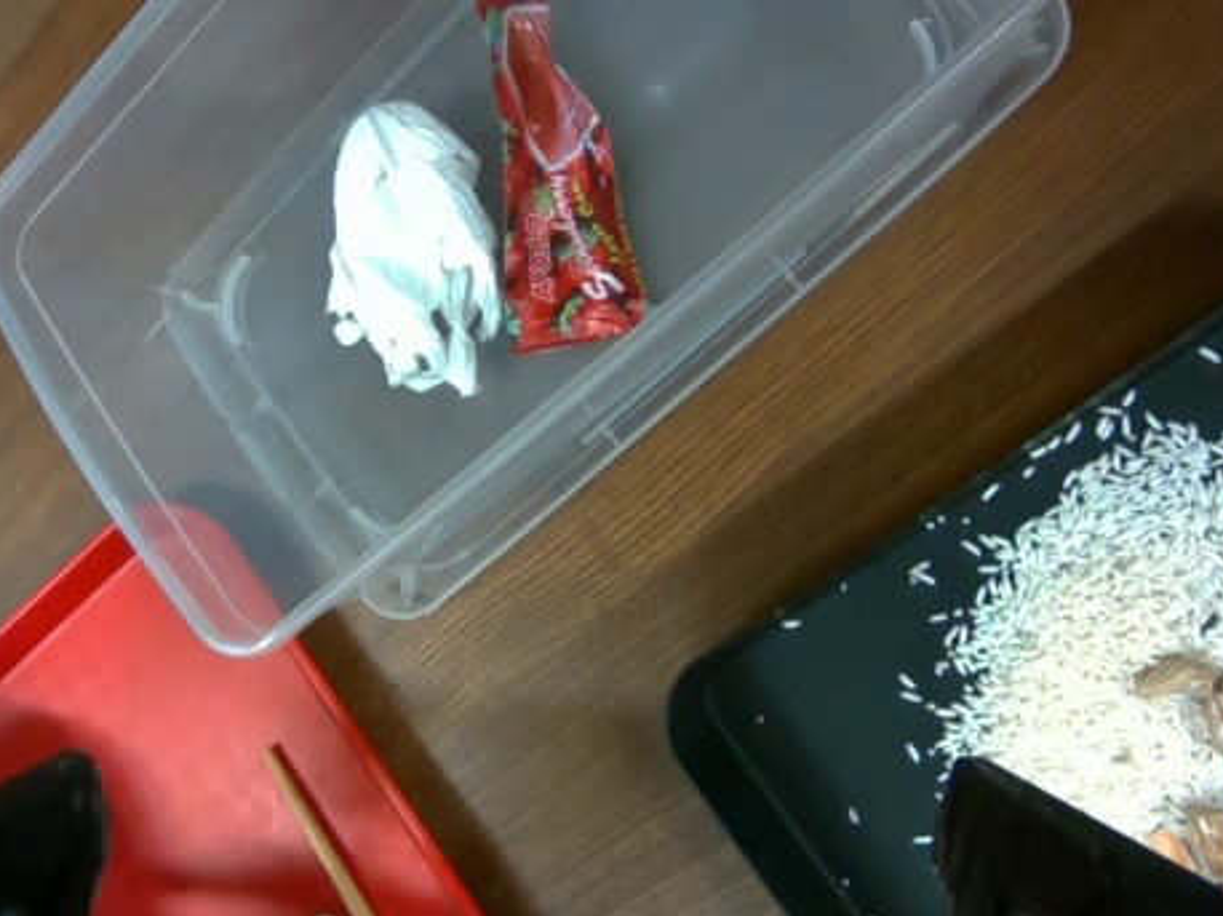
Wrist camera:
Starting at the middle of the photo, does the path to the white tissue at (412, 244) head towards or away from the right border? Return JSON.
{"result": "away from"}
Sliding the white tissue straight sideways out of the frame, which way is the shorter trip, left or right? Return JSON.
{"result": "left"}
